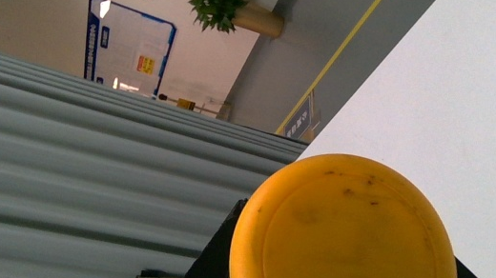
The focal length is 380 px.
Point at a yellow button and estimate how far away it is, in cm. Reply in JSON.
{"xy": [343, 259], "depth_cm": 6.4}
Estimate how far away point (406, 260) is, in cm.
6.5
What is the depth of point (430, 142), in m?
0.40
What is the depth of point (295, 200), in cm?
6.8
